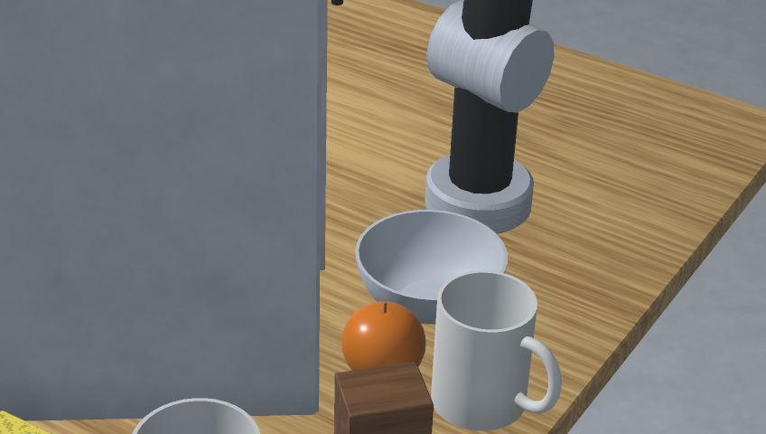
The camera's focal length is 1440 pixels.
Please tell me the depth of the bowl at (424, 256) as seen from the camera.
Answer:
1301 millimeters
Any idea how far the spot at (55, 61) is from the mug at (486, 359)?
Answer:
390 millimeters
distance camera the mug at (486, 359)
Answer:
1096 millimeters
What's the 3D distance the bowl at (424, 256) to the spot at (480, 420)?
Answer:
213 millimeters
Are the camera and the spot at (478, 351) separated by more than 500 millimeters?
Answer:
Yes
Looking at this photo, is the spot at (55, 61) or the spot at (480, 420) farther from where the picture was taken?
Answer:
The spot at (480, 420)
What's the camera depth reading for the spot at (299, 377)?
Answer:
1124 millimeters
